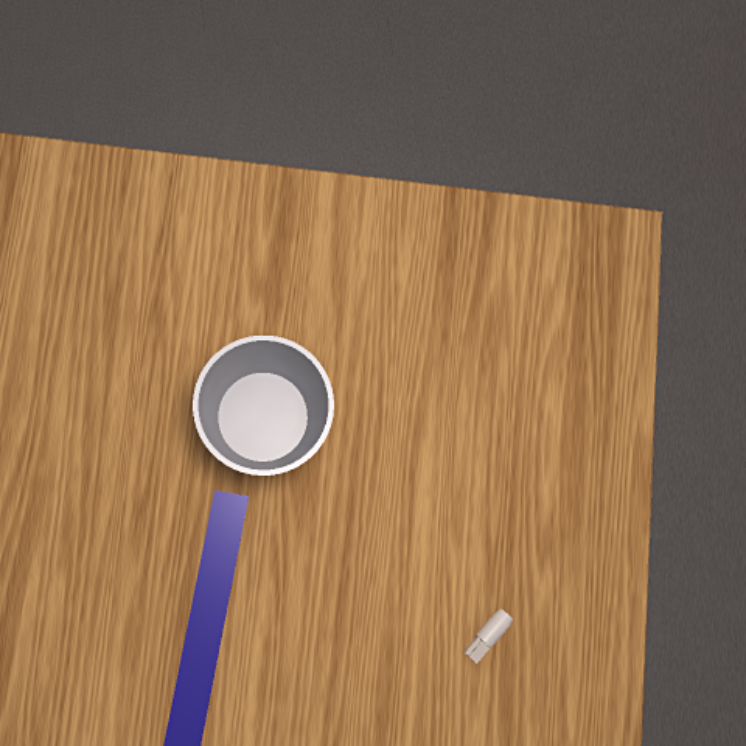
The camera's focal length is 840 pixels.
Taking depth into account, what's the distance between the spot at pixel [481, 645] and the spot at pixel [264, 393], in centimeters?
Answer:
~24.3 cm
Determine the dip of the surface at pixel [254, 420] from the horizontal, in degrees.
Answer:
~0 deg
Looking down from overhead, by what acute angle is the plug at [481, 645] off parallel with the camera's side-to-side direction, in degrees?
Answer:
~48 deg
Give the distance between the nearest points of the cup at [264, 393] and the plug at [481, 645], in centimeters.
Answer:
~18.6 cm
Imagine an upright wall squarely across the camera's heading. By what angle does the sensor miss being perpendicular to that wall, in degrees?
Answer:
~11 deg
